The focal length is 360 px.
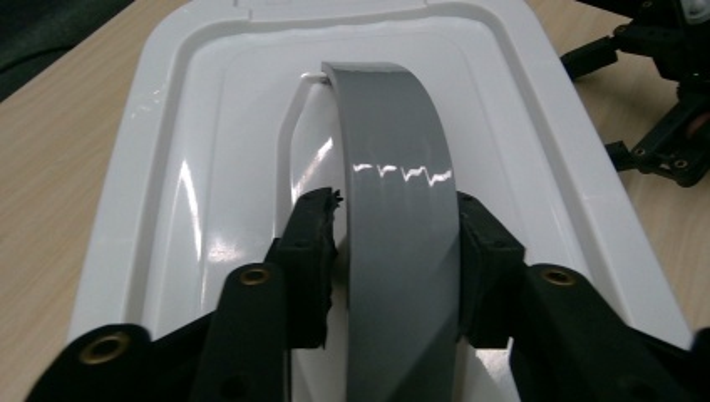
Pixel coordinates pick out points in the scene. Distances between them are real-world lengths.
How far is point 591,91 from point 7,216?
1.556ft

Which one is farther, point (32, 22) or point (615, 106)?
point (32, 22)

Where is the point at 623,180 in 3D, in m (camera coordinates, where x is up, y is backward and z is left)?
(0.016, -0.270, -0.201)

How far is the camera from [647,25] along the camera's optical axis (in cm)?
25.3

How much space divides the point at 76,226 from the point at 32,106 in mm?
138

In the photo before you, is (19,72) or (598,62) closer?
(598,62)

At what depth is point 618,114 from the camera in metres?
0.295

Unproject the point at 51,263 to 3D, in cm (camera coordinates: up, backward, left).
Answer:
(-4.4, -25.3, 21.4)

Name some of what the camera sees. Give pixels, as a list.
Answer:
- grey handle (401, 193)
- white lid (185, 168)

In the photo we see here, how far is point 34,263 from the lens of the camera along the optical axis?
25.3 centimetres

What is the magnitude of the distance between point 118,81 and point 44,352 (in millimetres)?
229

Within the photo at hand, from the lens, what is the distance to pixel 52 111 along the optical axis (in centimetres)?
31.4

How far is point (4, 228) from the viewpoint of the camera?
266 millimetres

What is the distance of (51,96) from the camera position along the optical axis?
321 mm

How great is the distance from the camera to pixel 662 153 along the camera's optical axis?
0.221 m

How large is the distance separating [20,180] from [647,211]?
0.475m

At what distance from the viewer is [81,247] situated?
10.16 inches

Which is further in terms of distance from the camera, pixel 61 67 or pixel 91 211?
pixel 61 67
